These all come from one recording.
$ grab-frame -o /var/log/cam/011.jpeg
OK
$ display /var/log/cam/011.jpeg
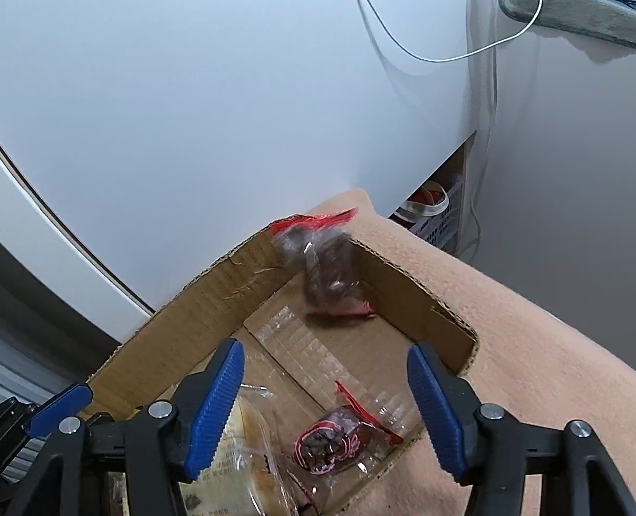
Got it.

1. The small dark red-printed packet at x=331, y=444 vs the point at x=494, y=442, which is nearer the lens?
the point at x=494, y=442
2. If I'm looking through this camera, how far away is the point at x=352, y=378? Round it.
21 cm
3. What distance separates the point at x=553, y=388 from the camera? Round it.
17 cm
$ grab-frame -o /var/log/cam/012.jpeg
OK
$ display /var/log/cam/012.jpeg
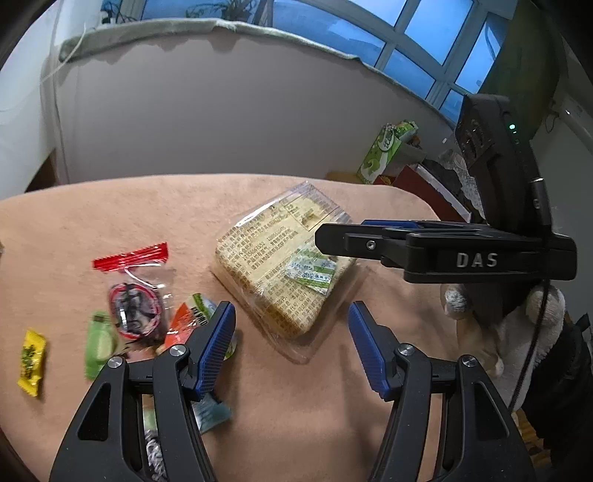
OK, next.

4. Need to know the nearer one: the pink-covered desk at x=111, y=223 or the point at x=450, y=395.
the point at x=450, y=395
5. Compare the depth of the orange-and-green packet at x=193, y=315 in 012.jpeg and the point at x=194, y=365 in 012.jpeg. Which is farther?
the orange-and-green packet at x=193, y=315 in 012.jpeg
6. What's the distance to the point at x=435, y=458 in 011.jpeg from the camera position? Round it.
17 cm
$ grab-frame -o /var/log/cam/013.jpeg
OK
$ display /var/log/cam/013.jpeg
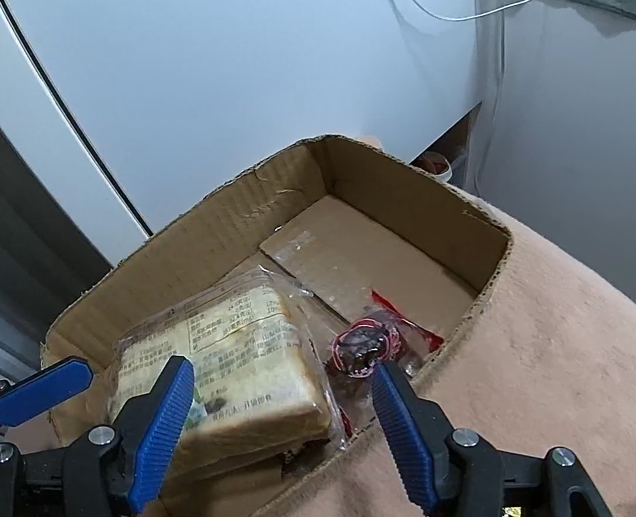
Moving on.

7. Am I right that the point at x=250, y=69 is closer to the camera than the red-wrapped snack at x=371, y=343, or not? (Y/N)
N
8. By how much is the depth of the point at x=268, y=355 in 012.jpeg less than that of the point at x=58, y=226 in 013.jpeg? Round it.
18 cm
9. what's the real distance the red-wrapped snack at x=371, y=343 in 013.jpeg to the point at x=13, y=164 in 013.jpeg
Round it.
35 cm
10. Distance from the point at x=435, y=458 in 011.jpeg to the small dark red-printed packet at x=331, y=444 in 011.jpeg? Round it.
7 cm
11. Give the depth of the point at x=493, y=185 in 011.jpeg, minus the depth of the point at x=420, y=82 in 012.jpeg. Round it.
-68 cm
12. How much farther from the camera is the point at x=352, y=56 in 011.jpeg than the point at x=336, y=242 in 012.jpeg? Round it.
15 cm
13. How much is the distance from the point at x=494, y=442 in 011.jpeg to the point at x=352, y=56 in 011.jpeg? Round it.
33 cm
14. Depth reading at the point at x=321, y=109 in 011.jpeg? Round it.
30 cm
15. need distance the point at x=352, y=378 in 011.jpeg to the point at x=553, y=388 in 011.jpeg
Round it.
14 cm
